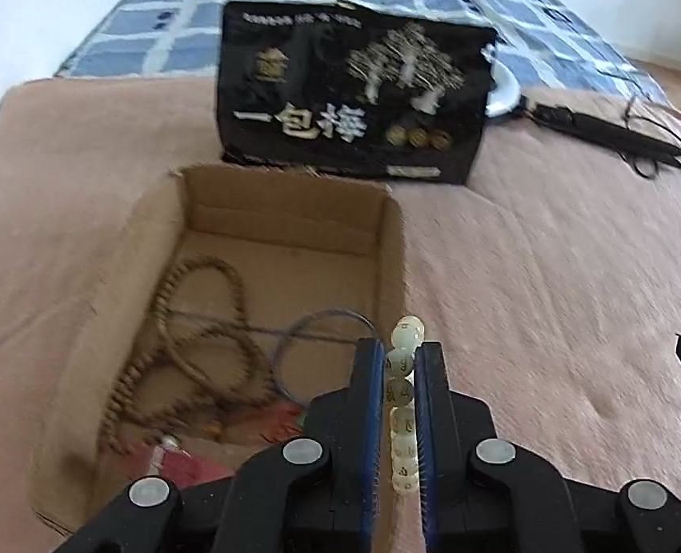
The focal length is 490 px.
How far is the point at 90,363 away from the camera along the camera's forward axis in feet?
0.82

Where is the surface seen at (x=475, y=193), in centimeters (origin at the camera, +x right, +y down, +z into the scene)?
(12.6, -7.7, 44.6)

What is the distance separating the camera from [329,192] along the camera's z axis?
0.34m

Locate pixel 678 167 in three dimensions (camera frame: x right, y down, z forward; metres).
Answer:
(0.429, -0.132, 0.512)

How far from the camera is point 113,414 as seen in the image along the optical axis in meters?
0.27

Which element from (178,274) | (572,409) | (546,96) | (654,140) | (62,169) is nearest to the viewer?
(572,409)

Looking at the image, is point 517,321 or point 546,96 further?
point 546,96

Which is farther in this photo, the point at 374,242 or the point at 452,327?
the point at 374,242

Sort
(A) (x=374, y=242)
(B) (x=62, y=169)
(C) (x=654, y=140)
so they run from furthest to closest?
(C) (x=654, y=140) > (B) (x=62, y=169) > (A) (x=374, y=242)

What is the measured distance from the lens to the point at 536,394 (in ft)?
1.01

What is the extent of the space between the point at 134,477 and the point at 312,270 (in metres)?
0.19

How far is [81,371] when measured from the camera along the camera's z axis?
0.24 meters

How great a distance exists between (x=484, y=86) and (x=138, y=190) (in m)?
0.32

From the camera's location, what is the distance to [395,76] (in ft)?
1.27

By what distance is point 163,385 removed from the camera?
11.43 inches

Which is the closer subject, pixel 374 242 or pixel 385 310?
pixel 385 310

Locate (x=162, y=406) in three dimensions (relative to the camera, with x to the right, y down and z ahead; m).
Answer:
(-0.109, 0.080, 0.280)

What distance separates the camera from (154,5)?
2.491 feet

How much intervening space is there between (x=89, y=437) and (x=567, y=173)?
1.635 ft

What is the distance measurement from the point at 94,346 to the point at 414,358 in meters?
0.21

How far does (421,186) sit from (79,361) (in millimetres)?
325

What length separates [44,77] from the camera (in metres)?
0.56

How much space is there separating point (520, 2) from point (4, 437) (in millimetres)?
1192
